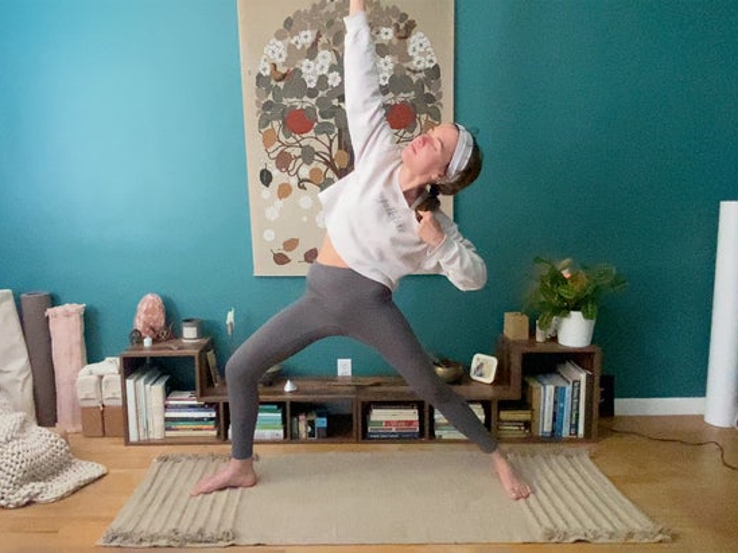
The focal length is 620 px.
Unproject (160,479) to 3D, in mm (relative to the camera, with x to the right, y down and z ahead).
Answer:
(-860, 840, 2507)

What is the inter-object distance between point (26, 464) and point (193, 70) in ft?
6.21

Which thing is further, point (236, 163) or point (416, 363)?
point (236, 163)

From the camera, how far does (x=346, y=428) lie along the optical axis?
3033mm

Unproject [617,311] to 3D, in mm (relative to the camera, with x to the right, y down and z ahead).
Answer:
(1242, 176, 3219)

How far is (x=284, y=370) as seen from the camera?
316 centimetres

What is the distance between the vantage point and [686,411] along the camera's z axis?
10.8 ft

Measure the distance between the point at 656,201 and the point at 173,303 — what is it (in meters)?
2.45

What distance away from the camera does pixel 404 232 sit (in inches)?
86.4

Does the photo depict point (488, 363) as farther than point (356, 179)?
Yes

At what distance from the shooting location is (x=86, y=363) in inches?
121

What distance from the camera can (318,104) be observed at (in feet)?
9.69

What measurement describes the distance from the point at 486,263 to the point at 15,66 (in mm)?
2498

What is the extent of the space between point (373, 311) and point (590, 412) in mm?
1299

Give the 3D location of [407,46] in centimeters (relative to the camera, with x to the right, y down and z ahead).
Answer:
(18, -108, 292)

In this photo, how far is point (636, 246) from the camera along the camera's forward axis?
3.17 metres

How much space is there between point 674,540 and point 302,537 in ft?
4.13

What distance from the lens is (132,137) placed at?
9.75ft

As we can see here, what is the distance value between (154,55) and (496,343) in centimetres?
219

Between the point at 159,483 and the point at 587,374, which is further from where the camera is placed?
the point at 587,374

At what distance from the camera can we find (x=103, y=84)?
115 inches
